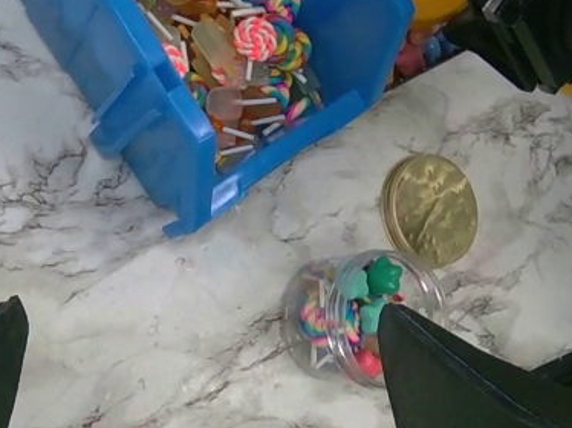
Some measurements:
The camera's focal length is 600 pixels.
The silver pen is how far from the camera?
I can't spot any silver pen.
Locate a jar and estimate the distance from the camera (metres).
(361,318), 0.359 m
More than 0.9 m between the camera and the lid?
No.
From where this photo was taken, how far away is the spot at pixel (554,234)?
~0.532 m.
